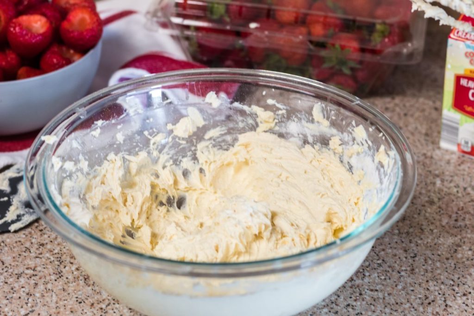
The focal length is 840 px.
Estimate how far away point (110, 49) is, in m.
0.82
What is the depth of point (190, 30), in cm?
79.9
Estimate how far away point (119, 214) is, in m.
0.61
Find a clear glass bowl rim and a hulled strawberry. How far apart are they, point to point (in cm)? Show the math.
Clear glass bowl rim: pixel (206, 267), depth ≈ 48.8 cm
Hulled strawberry: pixel (29, 34), depth ≈ 69.0 cm
Difference across the image ≈ 22.4 cm
Depth difference = 69.0 − 48.8 = 20.2 cm
Distance = √(difference across the image² + depth difference²) = √(22.4² + 20.2²) = 30.2 cm
